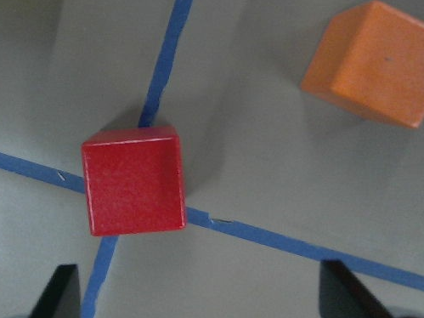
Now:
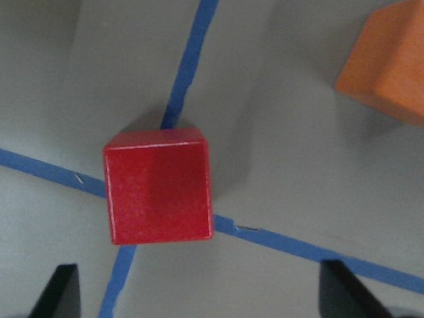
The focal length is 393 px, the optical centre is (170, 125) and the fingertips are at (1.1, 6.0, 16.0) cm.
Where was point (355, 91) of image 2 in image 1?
[318, 90]
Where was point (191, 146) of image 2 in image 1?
[164, 142]
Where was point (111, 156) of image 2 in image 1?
[89, 152]
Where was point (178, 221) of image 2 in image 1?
[152, 213]
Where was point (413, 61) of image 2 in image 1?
[367, 62]
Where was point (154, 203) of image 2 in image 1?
[130, 196]
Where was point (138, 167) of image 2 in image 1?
[114, 162]
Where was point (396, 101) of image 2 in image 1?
[353, 98]
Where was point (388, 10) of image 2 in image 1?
[346, 15]
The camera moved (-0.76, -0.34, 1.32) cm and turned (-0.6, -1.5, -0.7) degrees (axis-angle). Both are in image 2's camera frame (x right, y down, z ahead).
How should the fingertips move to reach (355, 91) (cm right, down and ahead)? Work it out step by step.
Match in image 1: (318, 90)
Lens distortion: small
With the camera's turn undone = (318, 90) rotated by (0.6, 1.5, 0.7) degrees = (330, 87)
Disparity in x = 330 - 355 = -25 px
Pixels from centre = 330 - 170 = 160 px
Depth = (focal length × move right - pixels from centre × move ahead) / disparity = (393 × (-0.76) - 160 × 1.32) / (-25) = (-298.68 - 211.2) / (-25) = -509.88 / (-25) = 20.4 cm
Right of the camera = (x - centre x) × depth / focal length = (355 - 170) × 20.4 / 393 = 9.6 cm
Down from the camera = (y - centre y) × depth / focal length = (91 - 125) × 20.4 / 393 = -1.8 cm
From the fingertips = (right, down, depth) - fingertips = (9.6, -1.8, 20.4) - (1.1, 6.0, 16.0) = (8.5, -7.8, 4.4) cm
Between the fingers? no
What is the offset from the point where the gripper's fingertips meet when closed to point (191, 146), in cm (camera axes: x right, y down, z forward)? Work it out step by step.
Match in image 1: (164, 142)
Lens distortion: small
With the camera's turn undone = (164, 142) rotated by (0.6, 1.5, 0.7) degrees = (174, 138)
Disparity in x = 174 - 191 = -17 px
Pixels from centre = 174 - 170 = 4 px
Depth = (focal length × move right - pixels from centre × move ahead) / disparity = (393 × (-0.76) - 4 × 1.32) / (-17) = (-298.68 - 5.28) / (-17) = -303.96 / (-17) = 17.9 cm
Right of the camera = (x - centre x) × depth / focal length = (191 - 170) × 17.9 / 393 = 1.0 cm
Down from the camera = (y - centre y) × depth / focal length = (146 - 125) × 17.9 / 393 = 1.0 cm
From the fingertips = (right, down, depth) - fingertips = (1.0, 1.0, 17.9) - (1.1, 6.0, 16.0) = (-0.1, -5.0, 1.9) cm
Between the fingers? no
